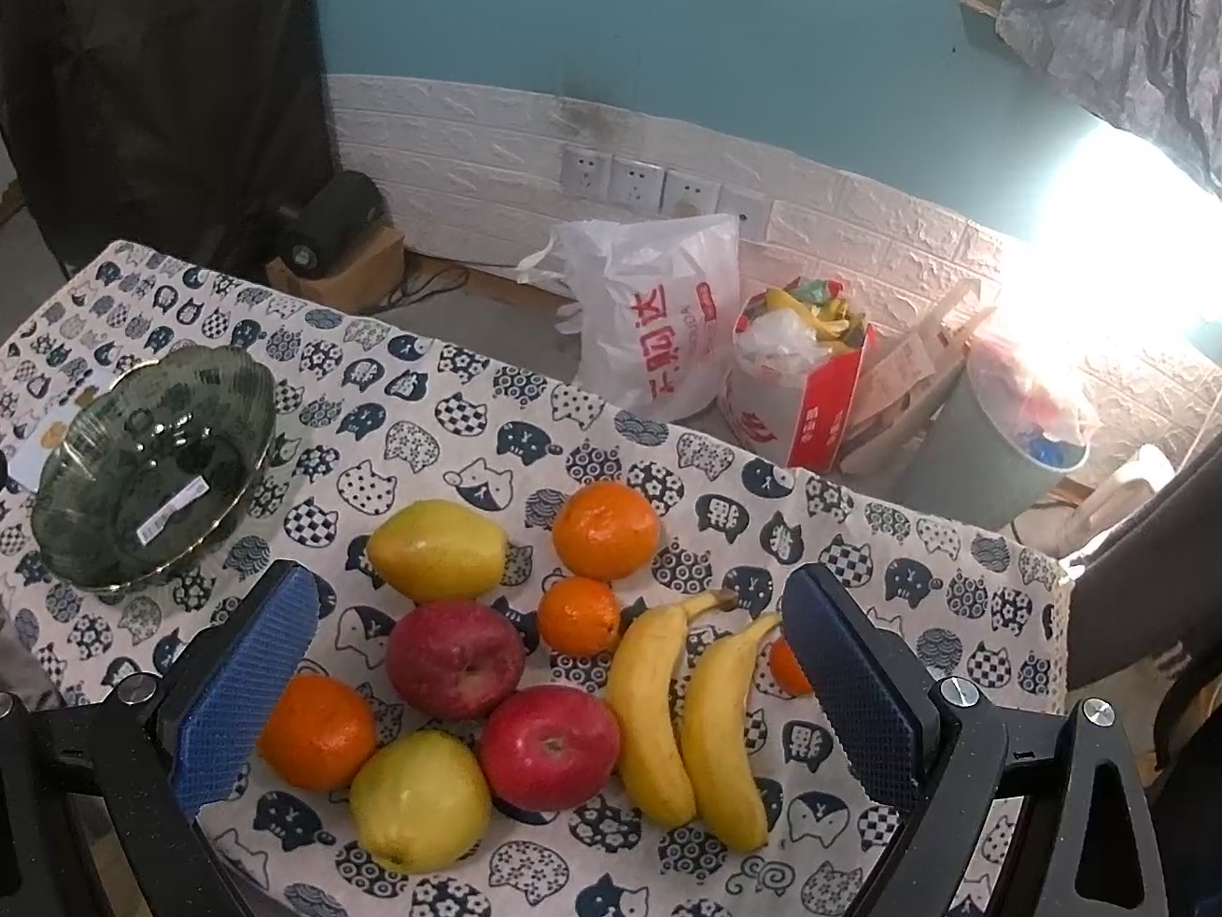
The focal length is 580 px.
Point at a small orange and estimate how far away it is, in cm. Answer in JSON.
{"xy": [578, 616], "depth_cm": 31.2}
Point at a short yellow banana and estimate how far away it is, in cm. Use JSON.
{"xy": [713, 747], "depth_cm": 27.2}
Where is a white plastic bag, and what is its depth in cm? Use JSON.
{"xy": [656, 288], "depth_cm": 77.5}
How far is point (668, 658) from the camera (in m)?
0.31
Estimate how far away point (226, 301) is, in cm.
52.2
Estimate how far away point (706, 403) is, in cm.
90.0
